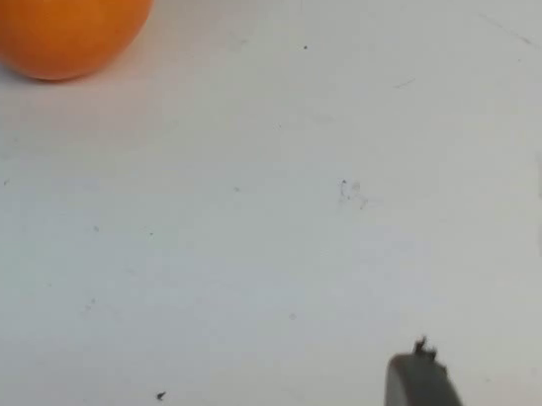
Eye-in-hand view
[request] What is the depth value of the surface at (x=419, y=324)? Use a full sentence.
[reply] From the viewpoint of this photo, the surface at (x=419, y=324) is 28.0 cm away.
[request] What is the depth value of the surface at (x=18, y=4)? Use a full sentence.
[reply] From the viewpoint of this photo, the surface at (x=18, y=4) is 32.6 cm away.
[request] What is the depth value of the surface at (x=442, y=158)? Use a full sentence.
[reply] From the viewpoint of this photo, the surface at (x=442, y=158) is 33.8 cm away.
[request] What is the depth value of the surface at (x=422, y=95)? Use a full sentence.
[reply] From the viewpoint of this photo, the surface at (x=422, y=95) is 36.5 cm away.
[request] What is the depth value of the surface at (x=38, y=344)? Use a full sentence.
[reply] From the viewpoint of this photo, the surface at (x=38, y=344) is 26.8 cm away.
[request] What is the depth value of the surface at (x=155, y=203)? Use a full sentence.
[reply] From the viewpoint of this photo, the surface at (x=155, y=203) is 31.5 cm away.
